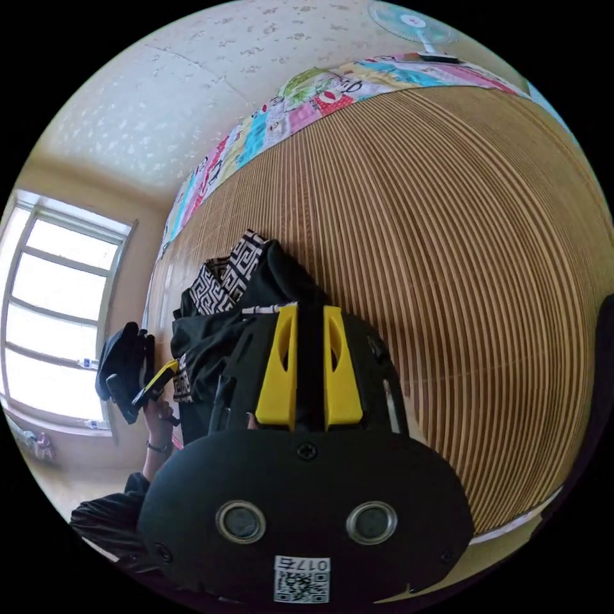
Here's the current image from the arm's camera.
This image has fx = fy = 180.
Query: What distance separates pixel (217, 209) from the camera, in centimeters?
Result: 45.9 centimetres
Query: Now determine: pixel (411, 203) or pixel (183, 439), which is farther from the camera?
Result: Pixel (183, 439)
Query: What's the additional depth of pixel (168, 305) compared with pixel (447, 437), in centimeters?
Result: 45.3 centimetres
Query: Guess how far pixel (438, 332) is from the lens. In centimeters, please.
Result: 13.9 centimetres
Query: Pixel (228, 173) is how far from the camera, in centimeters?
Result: 50.3 centimetres
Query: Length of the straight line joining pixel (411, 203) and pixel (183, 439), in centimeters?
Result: 68.2 centimetres
